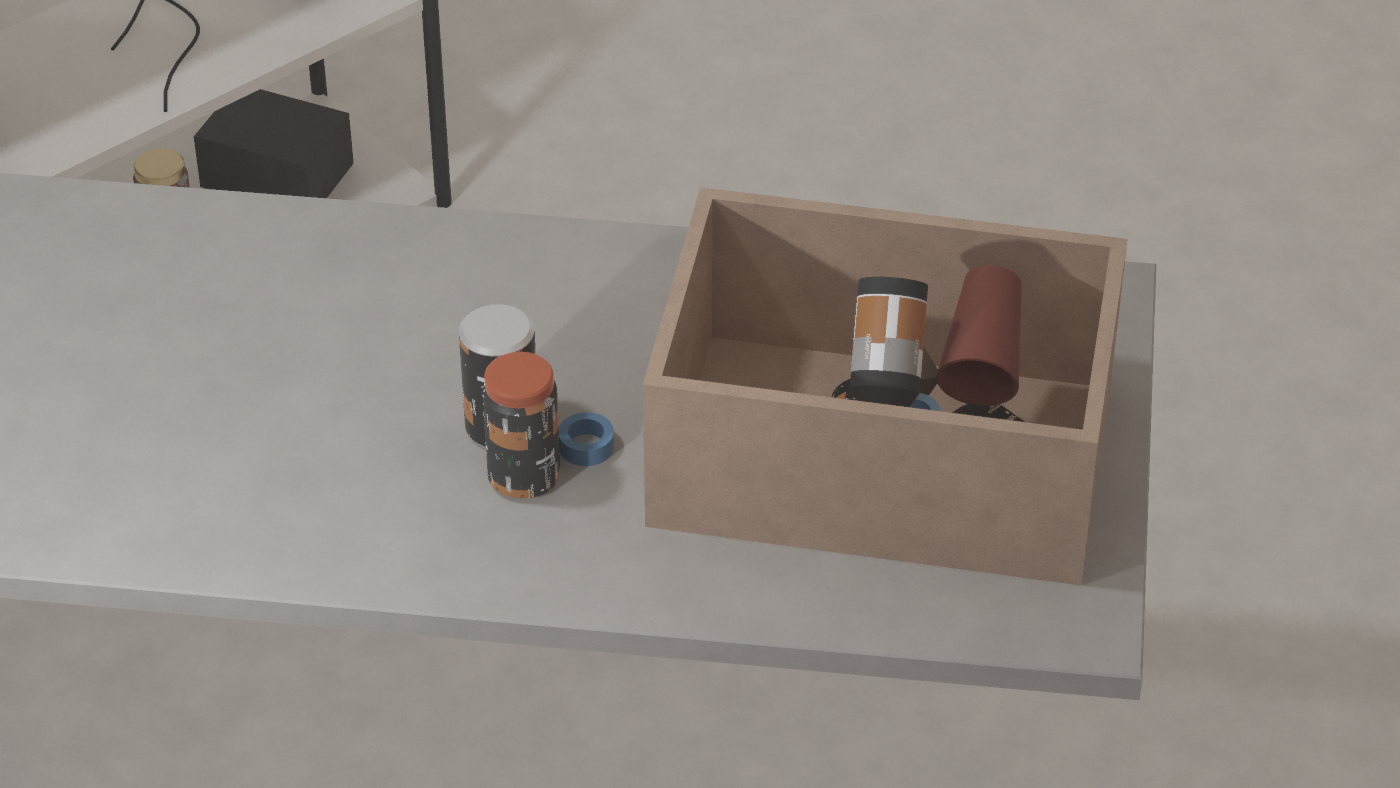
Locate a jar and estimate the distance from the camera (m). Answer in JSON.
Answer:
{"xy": [521, 425], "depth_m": 2.878}

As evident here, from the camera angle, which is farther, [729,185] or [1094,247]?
[729,185]

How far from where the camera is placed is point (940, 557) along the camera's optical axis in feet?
9.450

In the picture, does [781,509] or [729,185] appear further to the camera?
[729,185]

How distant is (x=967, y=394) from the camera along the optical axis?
2.923m

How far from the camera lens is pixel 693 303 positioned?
9.663 feet

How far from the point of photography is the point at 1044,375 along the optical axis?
3.050 meters

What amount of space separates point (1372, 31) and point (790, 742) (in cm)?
146.2

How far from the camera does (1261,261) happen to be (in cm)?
410.7

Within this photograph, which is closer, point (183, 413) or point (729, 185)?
point (183, 413)

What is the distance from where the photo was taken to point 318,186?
13.555 feet

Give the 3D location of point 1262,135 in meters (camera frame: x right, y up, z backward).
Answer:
(0.716, 0.329, -4.283)

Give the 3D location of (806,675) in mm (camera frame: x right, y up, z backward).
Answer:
(115, -303, -3618)

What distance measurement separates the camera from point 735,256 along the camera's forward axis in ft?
9.911

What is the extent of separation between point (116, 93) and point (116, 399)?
0.876 metres

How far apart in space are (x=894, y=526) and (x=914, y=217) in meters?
0.286

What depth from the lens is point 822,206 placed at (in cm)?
297.2

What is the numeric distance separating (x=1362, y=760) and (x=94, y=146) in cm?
154.1
